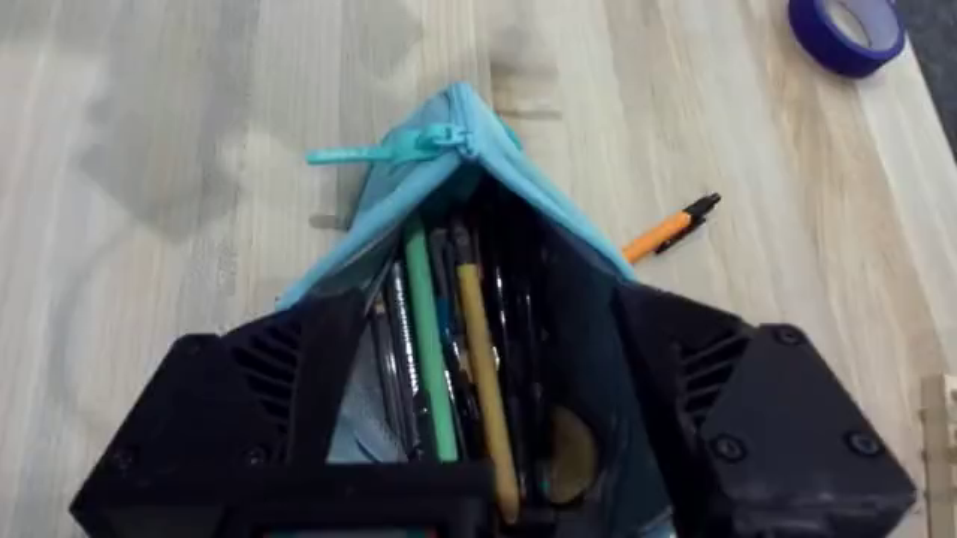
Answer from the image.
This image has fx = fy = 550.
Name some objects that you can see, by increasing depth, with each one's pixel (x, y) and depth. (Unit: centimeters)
1. black pen: [420, 437]; 23.0 cm
2. green pencil: [428, 339]; 23.7 cm
3. round brown object: [573, 467]; 23.9 cm
4. black pen: [388, 368]; 24.1 cm
5. yellow pencil: [483, 369]; 24.5 cm
6. black pen: [459, 345]; 25.0 cm
7. black pen: [528, 325]; 25.9 cm
8. black pen: [497, 289]; 26.2 cm
9. orange pen: [675, 227]; 33.4 cm
10. purple tape roll: [848, 38]; 42.8 cm

